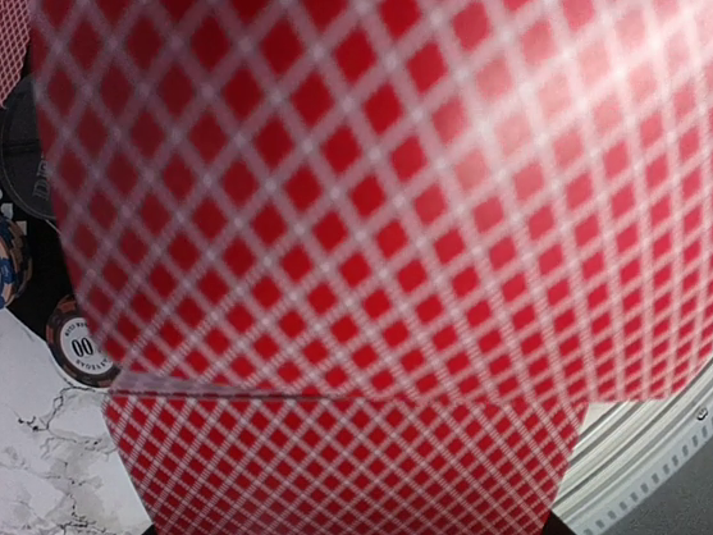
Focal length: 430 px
Comparing how far pixel (92, 497) and pixel (205, 502) are from the camera, the nearer is pixel (205, 502).
Comparing how far pixel (691, 485) and pixel (208, 172) are from the camera, the nearer is pixel (208, 172).
Comparing how far pixel (677, 306) and pixel (21, 383) are from the camera, the nearer is pixel (677, 306).
From the viewpoint of this photo, pixel (33, 250) is 5.9 inches away.
The direct distance between pixel (205, 502) and pixel (21, 383) works out to 7.7 inches.
